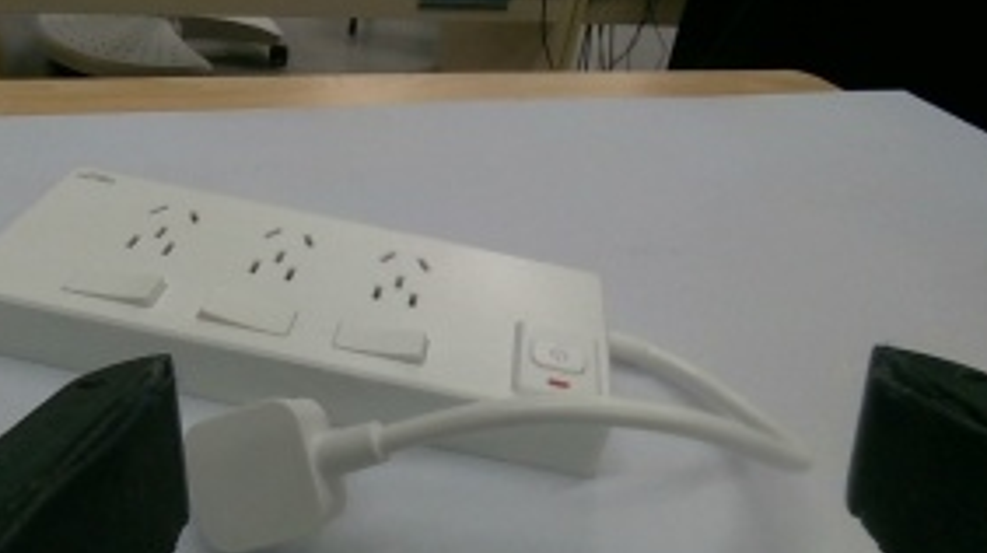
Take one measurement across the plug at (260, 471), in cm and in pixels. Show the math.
Actual size ≈ 3.5 cm
Edges: (244, 407), (278, 543)
Apparent size = sqrt((278 - 244)^2 + (543 - 407)^2) = 140 px
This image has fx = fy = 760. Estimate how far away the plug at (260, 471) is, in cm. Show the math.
Distance = focal length * actual size / apparent size = 760 * 3.5 / 140 = 19.0 cm
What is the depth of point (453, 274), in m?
0.283
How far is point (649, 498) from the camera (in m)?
0.246
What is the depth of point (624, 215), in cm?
39.5
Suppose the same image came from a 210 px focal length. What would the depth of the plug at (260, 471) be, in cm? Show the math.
Distance = focal length * actual size / apparent size = 210 * 3.5 / 140 = 5.2 cm
